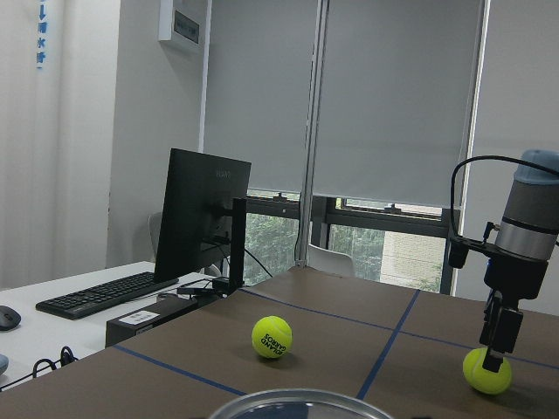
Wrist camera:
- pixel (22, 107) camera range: 7 ft
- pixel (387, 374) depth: 2 ft
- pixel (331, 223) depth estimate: 9 ft
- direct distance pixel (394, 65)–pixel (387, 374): 7 ft
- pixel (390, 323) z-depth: 3 ft
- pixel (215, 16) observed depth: 9 ft
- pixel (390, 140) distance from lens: 8 ft
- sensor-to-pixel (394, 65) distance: 8 ft
